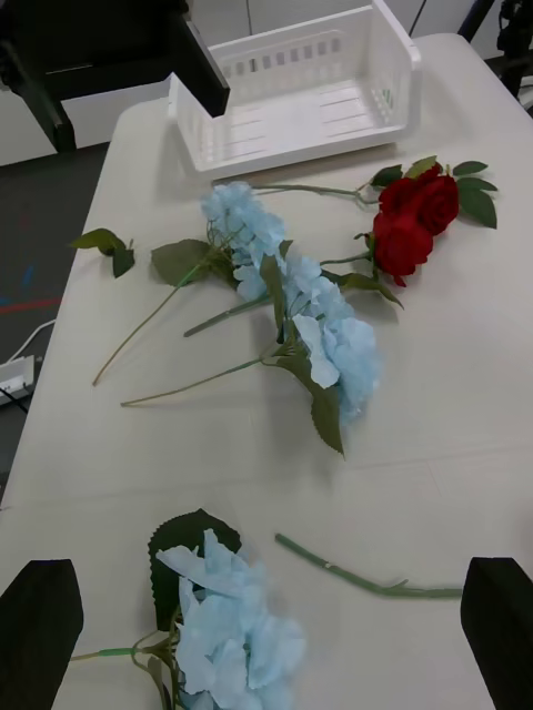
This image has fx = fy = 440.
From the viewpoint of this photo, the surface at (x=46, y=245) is 80.8in away.
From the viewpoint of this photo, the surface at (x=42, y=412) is 20.3in away.
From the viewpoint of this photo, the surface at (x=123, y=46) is 9.7in away.
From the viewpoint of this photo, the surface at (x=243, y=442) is 17.4in away.
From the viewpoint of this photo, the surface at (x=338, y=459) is 16.2in away.
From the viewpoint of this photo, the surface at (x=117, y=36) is 9.5in away.
